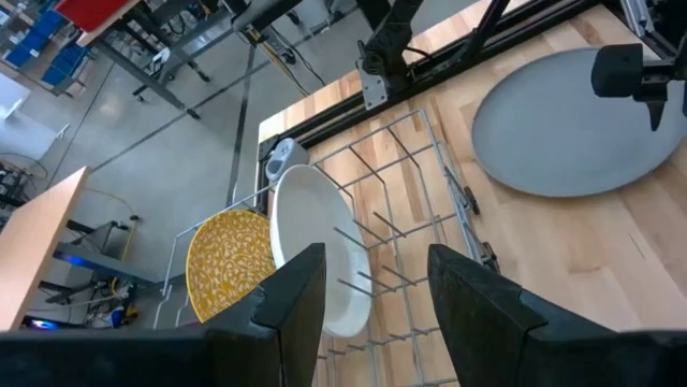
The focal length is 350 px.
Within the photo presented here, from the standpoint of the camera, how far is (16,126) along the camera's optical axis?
4.389 meters

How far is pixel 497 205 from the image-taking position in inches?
20.08

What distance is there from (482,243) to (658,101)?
9.93 inches

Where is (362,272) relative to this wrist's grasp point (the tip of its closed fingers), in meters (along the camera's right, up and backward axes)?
(0.013, -0.093, -0.407)

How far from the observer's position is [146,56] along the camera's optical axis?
360.7cm

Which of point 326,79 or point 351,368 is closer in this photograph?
point 351,368

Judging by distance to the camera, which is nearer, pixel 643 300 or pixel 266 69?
pixel 643 300

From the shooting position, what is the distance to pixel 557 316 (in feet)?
0.204

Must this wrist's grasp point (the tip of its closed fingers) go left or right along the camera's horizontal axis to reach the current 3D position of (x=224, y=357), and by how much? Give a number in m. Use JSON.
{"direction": "left", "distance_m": 0.023}

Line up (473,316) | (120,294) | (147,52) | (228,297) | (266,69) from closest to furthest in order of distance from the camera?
(473,316), (228,297), (120,294), (266,69), (147,52)

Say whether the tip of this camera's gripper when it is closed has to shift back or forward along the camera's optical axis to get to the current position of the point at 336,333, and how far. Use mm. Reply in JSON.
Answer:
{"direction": "forward", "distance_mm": 286}

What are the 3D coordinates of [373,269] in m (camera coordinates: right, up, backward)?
(0.043, -0.117, -0.563)

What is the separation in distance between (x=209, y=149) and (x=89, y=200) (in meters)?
1.662

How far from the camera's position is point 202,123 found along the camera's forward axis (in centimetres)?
305.3

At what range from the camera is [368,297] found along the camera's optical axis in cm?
50.0

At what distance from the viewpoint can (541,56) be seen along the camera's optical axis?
1.948 feet

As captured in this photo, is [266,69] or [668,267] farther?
[266,69]

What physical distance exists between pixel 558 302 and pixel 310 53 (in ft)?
8.700

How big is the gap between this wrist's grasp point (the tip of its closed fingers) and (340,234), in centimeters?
41.6

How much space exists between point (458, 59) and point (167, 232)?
245.6 cm

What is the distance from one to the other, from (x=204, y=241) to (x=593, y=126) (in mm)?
568

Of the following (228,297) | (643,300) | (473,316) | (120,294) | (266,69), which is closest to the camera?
(473,316)

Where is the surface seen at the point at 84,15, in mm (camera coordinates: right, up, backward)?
(-1740, 1202, -2283)

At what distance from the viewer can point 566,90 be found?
0.537 metres

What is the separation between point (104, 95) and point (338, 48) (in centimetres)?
412.9

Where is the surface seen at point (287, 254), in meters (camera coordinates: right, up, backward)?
(-0.063, -0.061, -0.369)

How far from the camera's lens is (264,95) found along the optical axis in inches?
108.19
